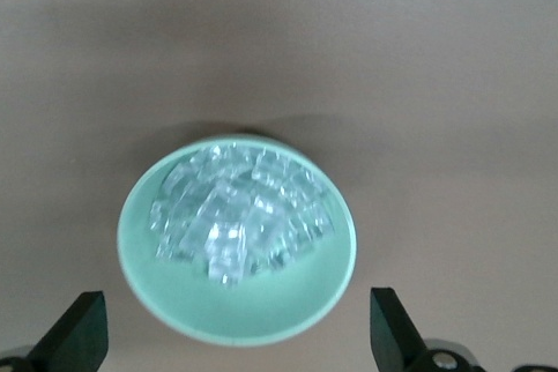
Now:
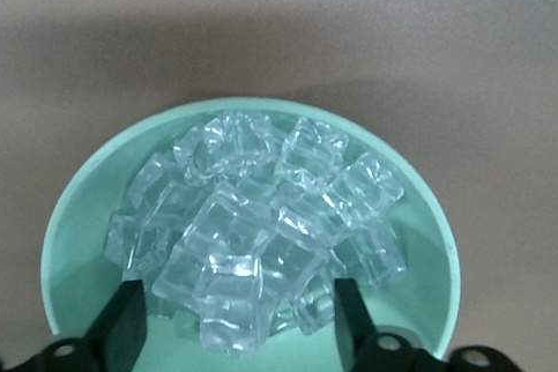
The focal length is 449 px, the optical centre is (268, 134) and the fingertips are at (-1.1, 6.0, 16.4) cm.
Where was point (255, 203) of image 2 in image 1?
[241, 194]
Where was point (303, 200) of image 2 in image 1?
[270, 191]
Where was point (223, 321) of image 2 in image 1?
[222, 264]
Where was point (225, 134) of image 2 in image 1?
[222, 154]
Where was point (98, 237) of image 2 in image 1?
[146, 214]
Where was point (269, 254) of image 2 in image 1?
[249, 224]
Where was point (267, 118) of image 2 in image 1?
[246, 145]
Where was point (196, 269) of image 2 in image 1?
[206, 232]
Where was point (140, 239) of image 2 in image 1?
[172, 215]
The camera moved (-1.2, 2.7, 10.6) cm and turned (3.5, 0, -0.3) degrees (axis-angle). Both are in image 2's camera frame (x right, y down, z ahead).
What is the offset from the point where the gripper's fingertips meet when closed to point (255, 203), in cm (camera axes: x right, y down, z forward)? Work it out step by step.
In image 1: (241, 194)
Lens distortion: small, but the shift is too small to rely on once the turn is undone
Depth by eye ≈ 16.5 cm
Right of the camera = (x - centre x) · depth / focal length = (255 - 268) · 16.5 / 449 = -0.5 cm
Down from the camera = (y - centre y) · depth / focal length = (203 - 134) · 16.5 / 449 = 2.5 cm
From the fingertips = (right, down, depth) - fingertips = (-0.5, 2.5, 16.5) - (-1.1, 6.0, 16.4) = (0.6, -3.5, 0.1) cm
Between the fingers? no
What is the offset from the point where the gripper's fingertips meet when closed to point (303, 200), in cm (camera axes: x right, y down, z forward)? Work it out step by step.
In image 1: (270, 191)
Lens distortion: small
Corrected for the turn = (270, 191) rotated by (-3.5, 0, 0.3) degrees = (270, 219)
Parallax in x = 270 - 303 = -33 px
Pixels from centre = 270 - 268 = 2 px
Depth = (focal length · move right - pixels from centre · move ahead) / parallax = (449 · (-1.2) - 2 · 10.6) / (-33) = (-538.8 - 21.2) / (-33) = -560 / (-33) = 17.0 cm
Right of the camera = (x - centre x) · depth / focal length = (303 - 268) · 17.0 / 449 = 1.3 cm
Down from the camera = (y - centre y) · depth / focal length = (200 - 134) · 17.0 / 449 = 2.5 cm
From the fingertips = (right, down, depth) - fingertips = (1.3, 2.5, 17.0) - (-1.1, 6.0, 16.4) = (2.4, -3.5, 0.6) cm
Between the fingers? no
